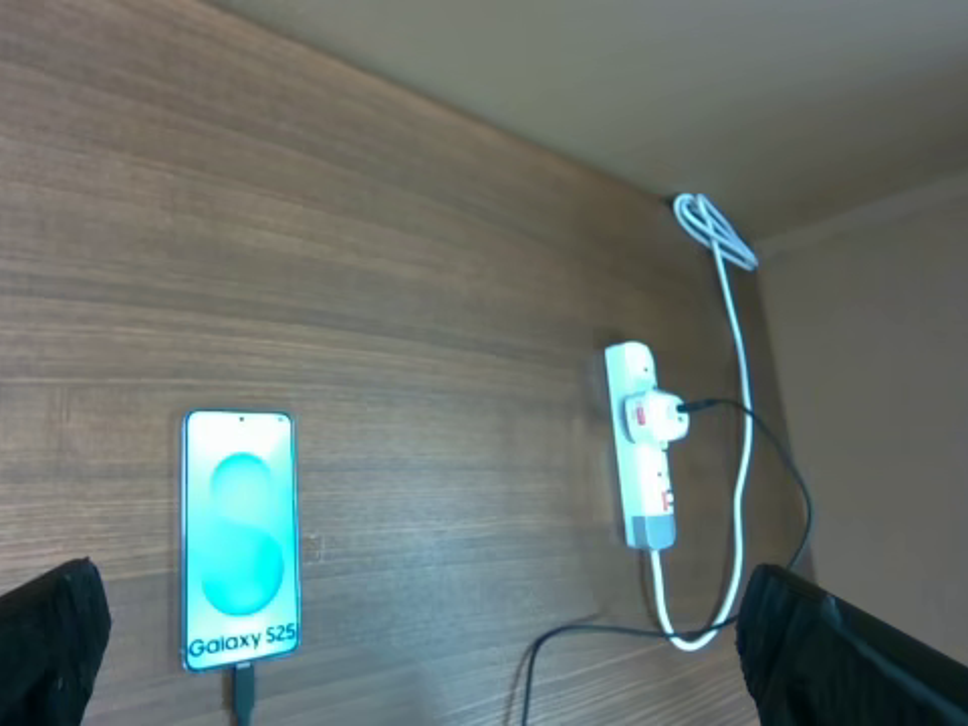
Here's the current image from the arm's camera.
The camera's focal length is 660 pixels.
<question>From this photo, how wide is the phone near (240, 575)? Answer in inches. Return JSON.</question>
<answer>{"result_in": 2.7}</answer>
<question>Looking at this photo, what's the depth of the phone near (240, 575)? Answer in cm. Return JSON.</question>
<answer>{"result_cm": 38.0}</answer>
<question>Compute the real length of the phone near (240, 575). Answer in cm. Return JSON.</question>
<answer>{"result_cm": 14.3}</answer>
